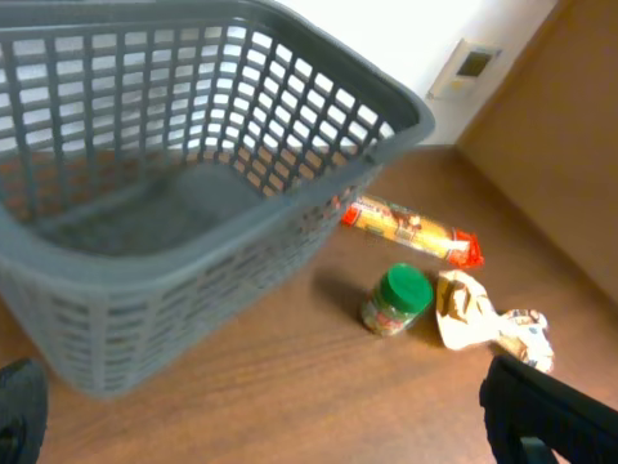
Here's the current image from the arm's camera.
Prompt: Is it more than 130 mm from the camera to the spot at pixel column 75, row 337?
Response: yes

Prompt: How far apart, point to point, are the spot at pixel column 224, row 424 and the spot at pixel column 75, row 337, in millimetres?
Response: 234 mm

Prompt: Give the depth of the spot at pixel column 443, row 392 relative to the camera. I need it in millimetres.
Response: 567 mm

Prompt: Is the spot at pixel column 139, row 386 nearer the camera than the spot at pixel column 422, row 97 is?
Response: yes

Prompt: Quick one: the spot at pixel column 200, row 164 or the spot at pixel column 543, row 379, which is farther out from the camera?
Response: the spot at pixel column 200, row 164

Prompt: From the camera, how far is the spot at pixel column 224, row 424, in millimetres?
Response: 429 mm

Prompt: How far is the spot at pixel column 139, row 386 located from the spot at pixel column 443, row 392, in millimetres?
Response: 386 mm

